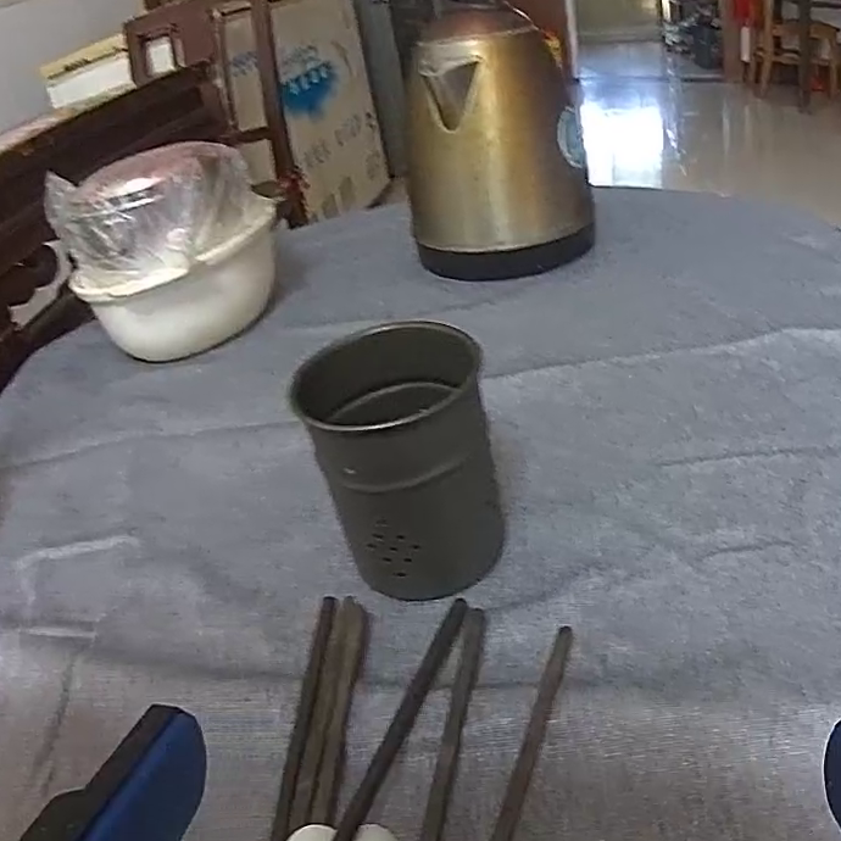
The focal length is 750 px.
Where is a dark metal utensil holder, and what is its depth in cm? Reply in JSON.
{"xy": [401, 475], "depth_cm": 29.5}
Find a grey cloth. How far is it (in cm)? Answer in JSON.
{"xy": [740, 488], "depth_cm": 37.0}
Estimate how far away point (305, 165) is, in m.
2.006
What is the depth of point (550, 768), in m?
0.266
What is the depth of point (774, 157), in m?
2.651
